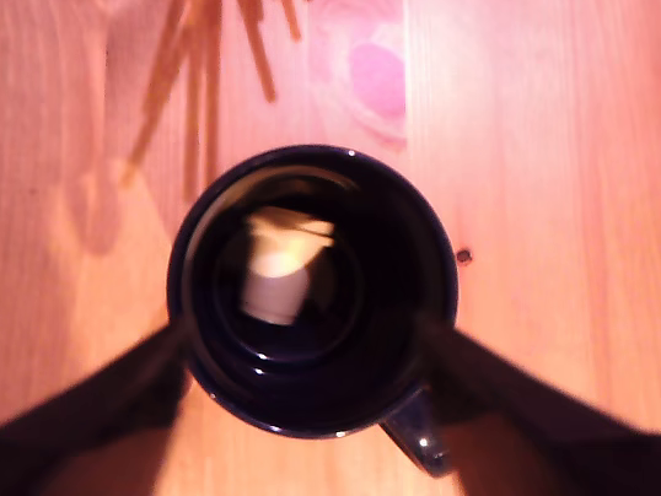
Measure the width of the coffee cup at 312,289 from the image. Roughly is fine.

0.08 metres

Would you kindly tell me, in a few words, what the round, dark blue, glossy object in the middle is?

A mug, seen from above

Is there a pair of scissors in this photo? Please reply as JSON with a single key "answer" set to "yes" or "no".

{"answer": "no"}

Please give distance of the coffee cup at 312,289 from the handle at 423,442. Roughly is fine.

0.07 metres

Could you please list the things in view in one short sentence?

There is a mug on a wooden surface, with two dark gripper fingers and some thin brown streaks near the top.

